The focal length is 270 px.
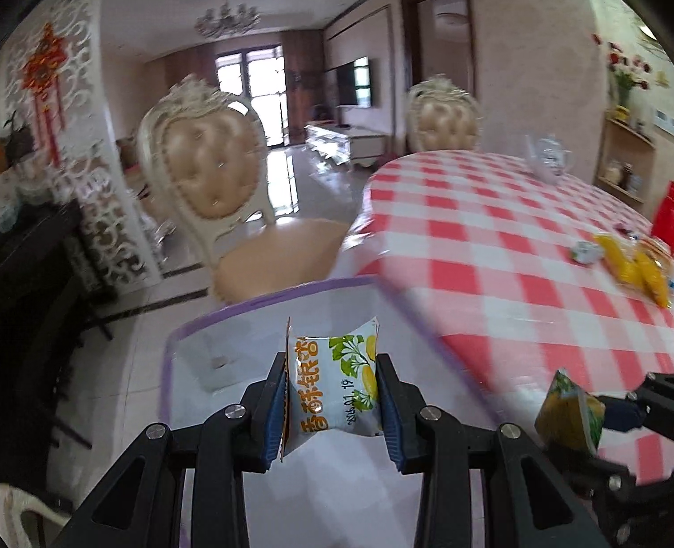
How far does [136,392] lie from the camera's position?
2.973 ft

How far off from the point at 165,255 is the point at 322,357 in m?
2.195

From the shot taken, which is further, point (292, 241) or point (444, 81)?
point (444, 81)

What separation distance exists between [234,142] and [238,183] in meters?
0.159

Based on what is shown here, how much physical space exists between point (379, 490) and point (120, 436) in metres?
1.174

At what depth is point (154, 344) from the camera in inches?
45.13

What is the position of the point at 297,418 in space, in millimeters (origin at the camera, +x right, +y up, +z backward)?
(-14, -52, -89)

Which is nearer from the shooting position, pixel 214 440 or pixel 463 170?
pixel 214 440

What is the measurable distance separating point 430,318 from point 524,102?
1.914 m

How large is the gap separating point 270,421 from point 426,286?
0.226m

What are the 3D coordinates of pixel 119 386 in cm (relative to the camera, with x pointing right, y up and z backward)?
(-104.1, -52.3, -91.6)

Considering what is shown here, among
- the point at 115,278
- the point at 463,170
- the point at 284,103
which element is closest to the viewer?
the point at 463,170

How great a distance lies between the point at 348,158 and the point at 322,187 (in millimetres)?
561

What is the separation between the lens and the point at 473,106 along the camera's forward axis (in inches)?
49.91

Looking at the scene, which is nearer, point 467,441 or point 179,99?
point 467,441

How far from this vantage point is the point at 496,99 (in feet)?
4.707

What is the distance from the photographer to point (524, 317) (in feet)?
0.732

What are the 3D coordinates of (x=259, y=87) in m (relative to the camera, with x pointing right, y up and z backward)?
(-1.413, 3.487, -4.095)

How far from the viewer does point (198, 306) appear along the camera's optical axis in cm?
137.0

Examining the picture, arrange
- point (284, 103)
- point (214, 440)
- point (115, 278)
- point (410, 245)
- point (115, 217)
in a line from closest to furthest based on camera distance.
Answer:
point (214, 440) < point (410, 245) < point (115, 217) < point (115, 278) < point (284, 103)

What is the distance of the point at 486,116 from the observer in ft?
5.267

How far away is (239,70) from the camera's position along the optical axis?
3.783 metres

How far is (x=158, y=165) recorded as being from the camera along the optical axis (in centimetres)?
63.2
